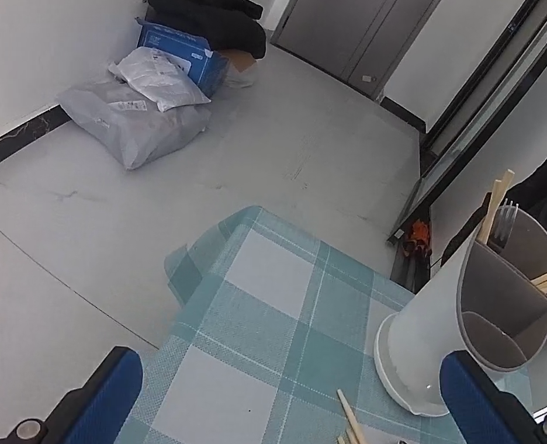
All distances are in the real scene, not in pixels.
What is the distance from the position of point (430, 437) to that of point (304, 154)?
1.242 metres

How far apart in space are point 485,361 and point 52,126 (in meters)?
1.173

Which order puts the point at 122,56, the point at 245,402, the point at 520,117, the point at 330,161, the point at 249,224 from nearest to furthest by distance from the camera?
1. the point at 245,402
2. the point at 249,224
3. the point at 520,117
4. the point at 122,56
5. the point at 330,161

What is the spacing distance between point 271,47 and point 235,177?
1.626 m

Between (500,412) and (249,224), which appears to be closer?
(500,412)

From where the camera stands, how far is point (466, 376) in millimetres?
83

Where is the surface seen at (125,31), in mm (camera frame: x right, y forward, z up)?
(-491, 1010, 641)

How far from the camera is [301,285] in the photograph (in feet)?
1.128

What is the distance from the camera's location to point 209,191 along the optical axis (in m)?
1.040

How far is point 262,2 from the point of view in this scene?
6.579ft

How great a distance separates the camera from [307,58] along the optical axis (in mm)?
2405

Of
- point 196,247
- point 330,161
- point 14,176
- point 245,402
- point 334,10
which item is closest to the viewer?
point 245,402

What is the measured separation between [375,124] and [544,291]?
1.963 m

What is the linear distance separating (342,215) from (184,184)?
55.1 centimetres

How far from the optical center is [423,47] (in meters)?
2.055

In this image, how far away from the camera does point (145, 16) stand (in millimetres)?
1048

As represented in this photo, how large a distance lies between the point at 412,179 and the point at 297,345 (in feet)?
5.329

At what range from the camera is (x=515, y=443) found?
0.181ft

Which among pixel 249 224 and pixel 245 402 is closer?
pixel 245 402

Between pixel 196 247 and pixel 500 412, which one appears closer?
pixel 500 412

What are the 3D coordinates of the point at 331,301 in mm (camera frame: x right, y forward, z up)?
(57, 346, -78)

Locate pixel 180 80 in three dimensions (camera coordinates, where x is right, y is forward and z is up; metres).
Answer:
(-0.303, 1.092, 0.467)

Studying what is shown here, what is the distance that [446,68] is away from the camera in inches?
81.48
